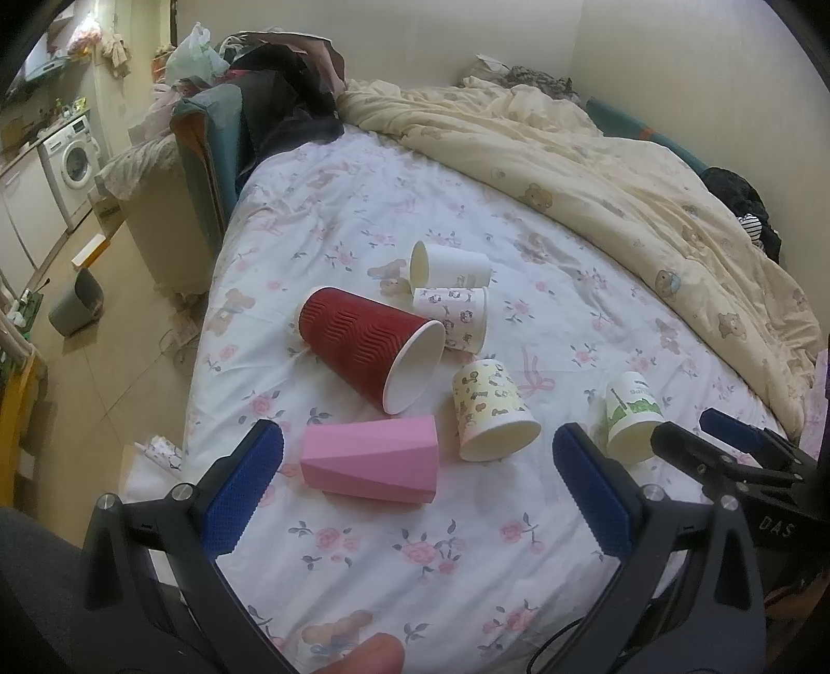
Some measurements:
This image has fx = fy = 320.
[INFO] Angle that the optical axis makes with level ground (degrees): 51°
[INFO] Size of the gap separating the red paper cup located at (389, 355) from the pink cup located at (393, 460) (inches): 0.8 inches
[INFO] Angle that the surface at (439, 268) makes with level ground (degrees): 38°
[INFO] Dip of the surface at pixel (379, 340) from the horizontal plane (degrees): 32°
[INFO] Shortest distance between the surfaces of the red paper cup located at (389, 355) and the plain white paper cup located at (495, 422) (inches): 0.9 inches
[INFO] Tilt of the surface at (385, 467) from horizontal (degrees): 30°
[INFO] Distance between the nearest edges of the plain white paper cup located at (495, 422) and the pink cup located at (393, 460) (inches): 1.1 inches
